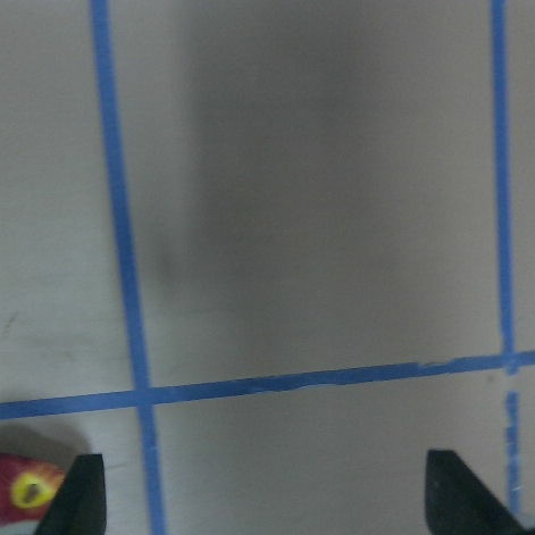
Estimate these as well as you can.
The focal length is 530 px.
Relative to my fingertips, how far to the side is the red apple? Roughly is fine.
Left by 12 cm.

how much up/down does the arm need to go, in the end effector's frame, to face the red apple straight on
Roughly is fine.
Down by 6 cm.

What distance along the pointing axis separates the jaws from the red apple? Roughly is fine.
9 cm.

